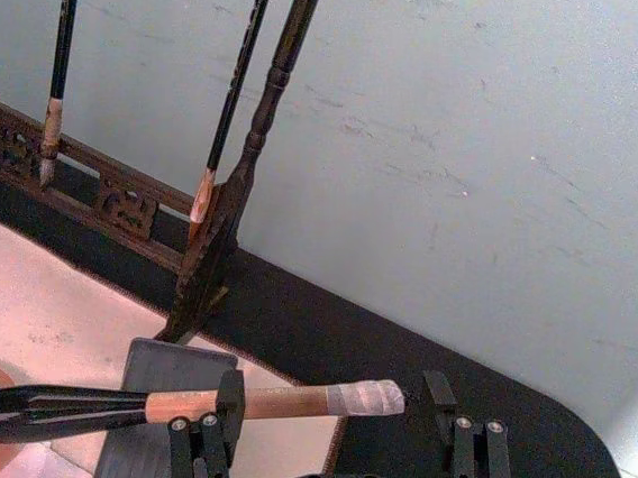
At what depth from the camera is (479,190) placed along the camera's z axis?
412mm

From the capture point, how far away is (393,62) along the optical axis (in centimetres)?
39.4

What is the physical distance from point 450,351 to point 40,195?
39.9 cm

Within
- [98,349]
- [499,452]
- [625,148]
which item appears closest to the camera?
[499,452]

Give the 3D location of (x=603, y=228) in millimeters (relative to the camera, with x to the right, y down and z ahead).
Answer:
(254, -10, 395)

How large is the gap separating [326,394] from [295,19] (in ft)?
0.651

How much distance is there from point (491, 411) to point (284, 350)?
0.653ft

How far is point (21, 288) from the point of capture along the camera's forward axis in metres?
0.321

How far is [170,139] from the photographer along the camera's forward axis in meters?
0.477

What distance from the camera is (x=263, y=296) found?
1.399 feet

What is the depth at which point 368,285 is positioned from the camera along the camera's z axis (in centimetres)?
47.4

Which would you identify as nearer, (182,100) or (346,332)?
(346,332)

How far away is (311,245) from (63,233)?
9.29 inches

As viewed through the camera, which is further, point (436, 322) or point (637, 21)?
point (436, 322)

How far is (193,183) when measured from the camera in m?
0.488

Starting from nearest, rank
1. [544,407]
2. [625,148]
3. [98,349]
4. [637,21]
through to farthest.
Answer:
[98,349] → [637,21] → [625,148] → [544,407]

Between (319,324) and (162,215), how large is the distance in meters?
0.223

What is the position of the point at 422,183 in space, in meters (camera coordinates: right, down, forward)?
(0.099, -0.053, 0.423)

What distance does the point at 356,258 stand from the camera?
1.532 feet

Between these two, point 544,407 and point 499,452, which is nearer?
point 499,452

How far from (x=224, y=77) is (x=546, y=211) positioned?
332 mm

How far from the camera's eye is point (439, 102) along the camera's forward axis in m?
0.395

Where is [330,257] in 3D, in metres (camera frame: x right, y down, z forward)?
(0.013, 0.020, 0.474)
